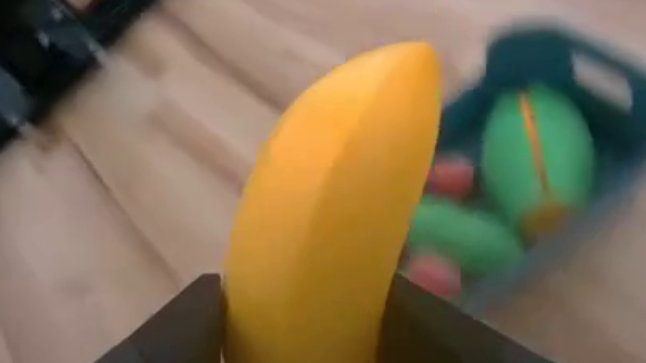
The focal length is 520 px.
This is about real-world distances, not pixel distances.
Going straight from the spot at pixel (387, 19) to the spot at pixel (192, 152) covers 18.4 cm.
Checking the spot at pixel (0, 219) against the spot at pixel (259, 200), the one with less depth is the spot at pixel (259, 200).
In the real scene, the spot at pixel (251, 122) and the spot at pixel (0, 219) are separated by 26.3 cm, point to point.
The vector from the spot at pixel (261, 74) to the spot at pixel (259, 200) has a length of 35.7 cm.
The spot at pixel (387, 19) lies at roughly 41.5 cm from the camera.
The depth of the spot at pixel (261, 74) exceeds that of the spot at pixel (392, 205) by 34.4 cm.
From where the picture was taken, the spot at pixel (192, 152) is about 40.9 cm away.
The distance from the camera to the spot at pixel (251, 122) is 40.6 cm.
